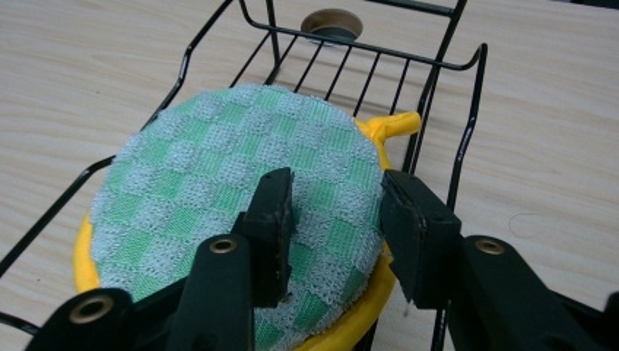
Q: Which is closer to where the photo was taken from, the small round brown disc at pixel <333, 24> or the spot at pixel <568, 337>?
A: Looking at the small round brown disc at pixel <333, 24> and the spot at pixel <568, 337>, the camera sits closer to the spot at pixel <568, 337>.
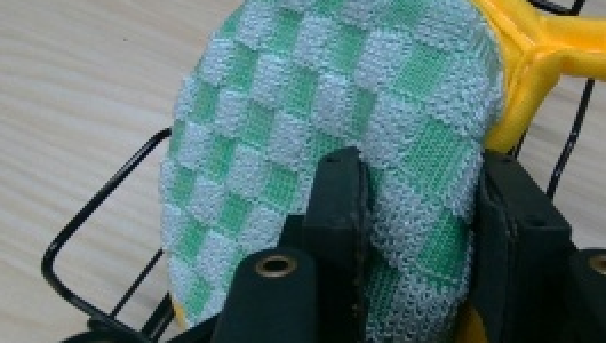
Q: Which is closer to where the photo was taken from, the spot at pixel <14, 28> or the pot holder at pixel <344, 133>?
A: Looking at the spot at pixel <14, 28> and the pot holder at pixel <344, 133>, the camera sits closer to the pot holder at pixel <344, 133>.
